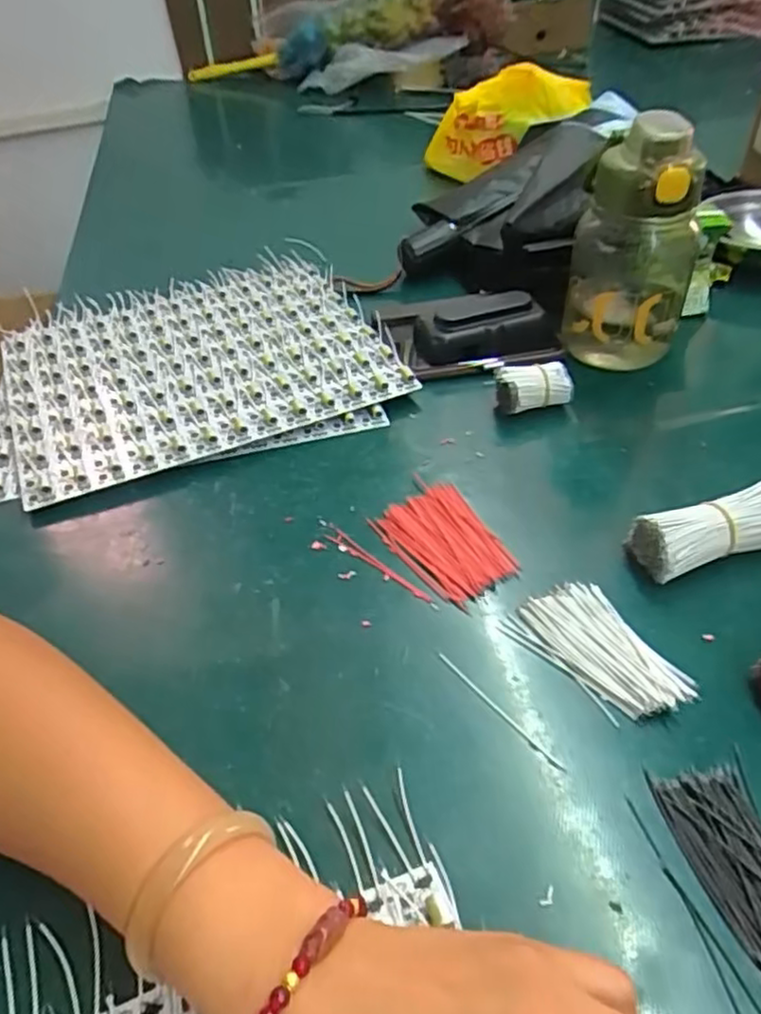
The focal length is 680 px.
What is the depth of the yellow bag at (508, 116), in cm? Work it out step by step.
Edge pixels: (432, 172), (582, 79)
Actual size: about 20.1 cm
Size in pixels = sqrt((582 - 432)^2 + (172 - 79)^2) = 176 px
Depth = focal length * actual size / size in pixels = 680 * 20.1 / 176 = 77.7 cm
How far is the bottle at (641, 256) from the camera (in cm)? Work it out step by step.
Edge pixels: (664, 110), (611, 371)
Actual size: about 19.4 cm
Size in pixels = sqrt((664 - 611)^2 + (371 - 110)^2) = 266 px
Depth = focal length * actual size / size in pixels = 680 * 19.4 / 266 = 49.6 cm
